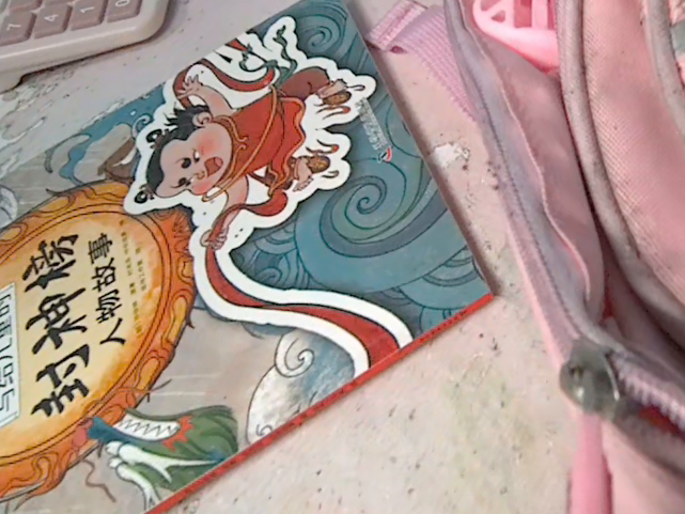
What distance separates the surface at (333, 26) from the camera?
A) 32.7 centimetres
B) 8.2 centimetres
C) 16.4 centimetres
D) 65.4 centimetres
A) 32.7 centimetres
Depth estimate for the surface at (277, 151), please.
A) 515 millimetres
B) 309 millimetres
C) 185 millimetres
B) 309 millimetres
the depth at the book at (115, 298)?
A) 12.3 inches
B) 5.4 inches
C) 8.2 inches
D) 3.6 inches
A) 12.3 inches
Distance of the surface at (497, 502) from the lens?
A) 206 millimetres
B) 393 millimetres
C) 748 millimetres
A) 206 millimetres
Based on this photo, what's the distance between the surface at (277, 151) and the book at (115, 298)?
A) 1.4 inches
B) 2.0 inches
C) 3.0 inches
C) 3.0 inches
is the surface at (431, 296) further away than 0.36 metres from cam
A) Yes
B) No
B) No
